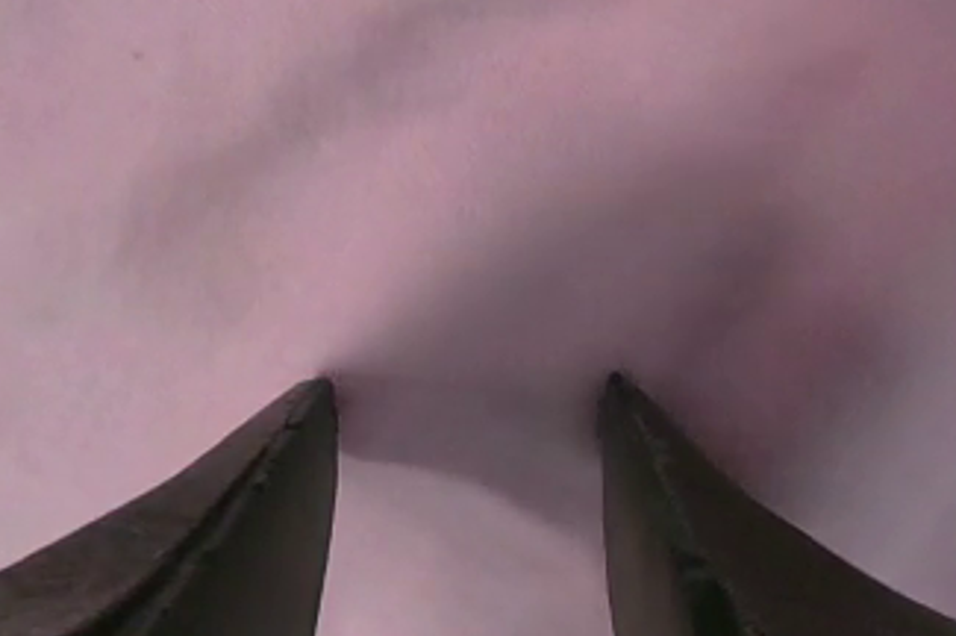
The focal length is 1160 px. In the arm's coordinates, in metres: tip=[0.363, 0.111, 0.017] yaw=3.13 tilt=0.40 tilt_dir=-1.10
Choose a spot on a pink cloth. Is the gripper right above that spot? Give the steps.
Pink cloth: at (119, 1)
Where the gripper would land: (471, 393)
Error right in the picture ≈ -0.040 m
Error up in the picture ≈ 0.052 m
Picture right, in the arm's axes = (cos(yaw), sin(yaw)) = (cos(3.13), sin(3.13)) = (-1.000, 0.012)
Picture up, in the arm's axes = (-sin(yaw), cos(yaw)) = (-0.012, -1.000)
Move = error right × picture right + error up × picture up = -0.040 × (-1.000, 0.012) + 0.052 × (-0.012, -1.000) = (0.039, -0.052) m
Target = tip + move = (0.363, 0.111) + (0.039, -0.052) = (0.402, 0.059) m
Distance to move = √(0.039² + (-0.052)²) = 0.065 m
Lined up (within 0.02 m)? 0.065 ≥ 0.02, so no
